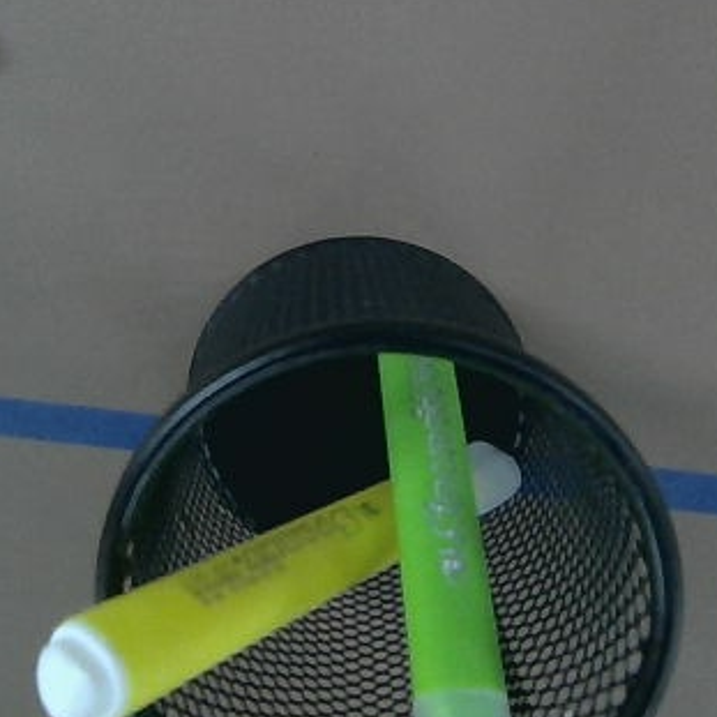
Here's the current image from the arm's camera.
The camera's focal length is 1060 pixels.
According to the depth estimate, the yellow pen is 15 centimeters from the camera.
